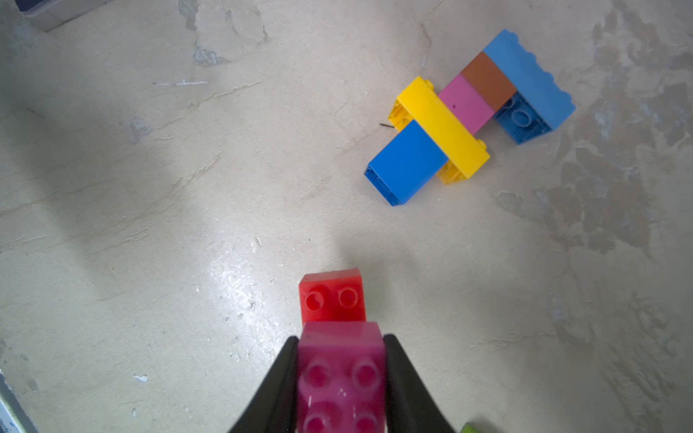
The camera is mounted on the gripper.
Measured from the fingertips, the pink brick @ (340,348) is 1.9 cm away.
